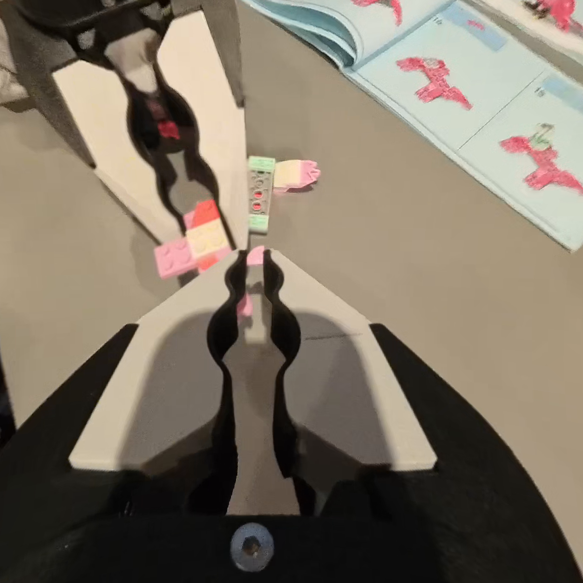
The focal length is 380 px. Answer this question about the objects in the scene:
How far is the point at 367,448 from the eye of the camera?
68 mm

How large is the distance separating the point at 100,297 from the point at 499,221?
25.0 cm

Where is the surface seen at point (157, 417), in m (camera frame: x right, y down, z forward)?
(-0.026, 0.024, 0.070)

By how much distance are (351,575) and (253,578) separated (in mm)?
12

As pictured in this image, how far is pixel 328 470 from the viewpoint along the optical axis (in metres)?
0.069

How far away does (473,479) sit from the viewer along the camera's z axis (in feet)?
0.215

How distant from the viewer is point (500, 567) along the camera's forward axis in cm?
5.5

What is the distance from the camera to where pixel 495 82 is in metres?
0.291

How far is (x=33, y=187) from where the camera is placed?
0.220m

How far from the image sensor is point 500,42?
30.4cm

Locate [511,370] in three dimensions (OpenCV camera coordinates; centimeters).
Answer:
(12.0, 4.3, 22.2)

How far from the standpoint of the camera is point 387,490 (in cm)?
6.3

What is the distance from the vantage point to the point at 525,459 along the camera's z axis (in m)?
0.208

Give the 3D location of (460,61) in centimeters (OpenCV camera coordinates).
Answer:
(12.4, -17.3, 29.3)
